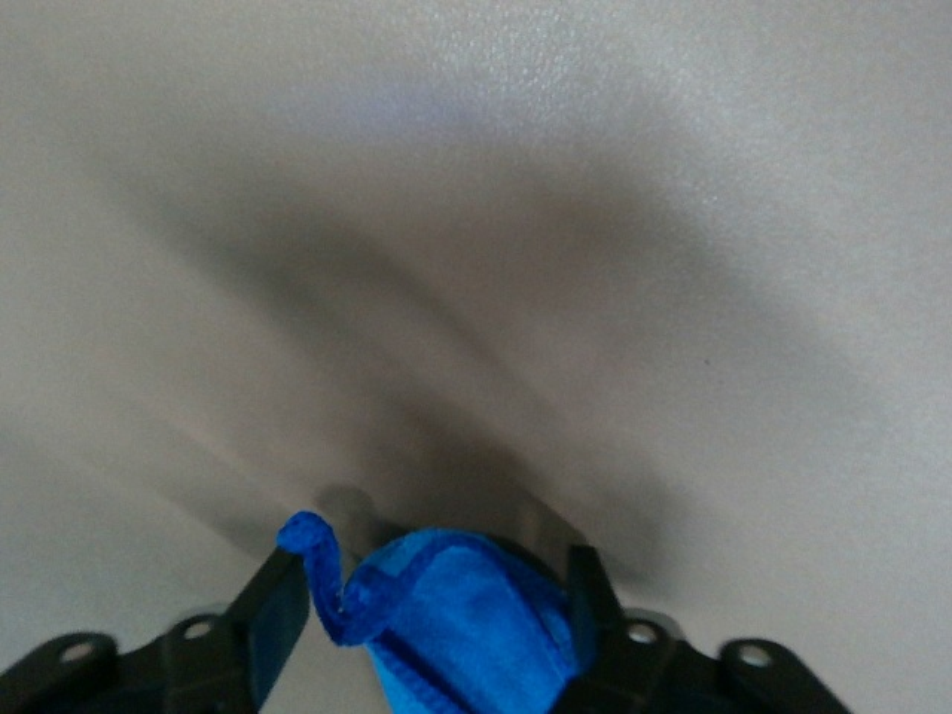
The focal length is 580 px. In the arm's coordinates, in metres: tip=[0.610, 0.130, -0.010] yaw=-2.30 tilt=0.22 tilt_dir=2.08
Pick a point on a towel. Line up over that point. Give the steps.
Towel: pixel (446, 618)
Spot straight below the gripper: (441, 568)
Error right in the picture ≈ 0.003 m
Error up in the picture ≈ -0.004 m
Picture right, in the arm's axes = (cos(yaw), sin(yaw)) = (cos(-2.30), sin(-2.30)) = (-0.666, -0.746)
Picture up, in the arm's axes = (-sin(yaw), cos(yaw)) = (0.746, -0.666)
Move = error right × picture right + error up × picture up = 0.003 × (-0.666, -0.746) + (-0.004) × (0.746, -0.666) = (-0.005, 0.000) m
New position = tip + move = (0.610, 0.130) + (-0.005, 0.000) = (0.605, 0.130) m
Length of the move = √((-0.005)² + 0.000²) = 0.005 m
Lined up already (within 0.02 m)? 0.005 < 0.02, so yes
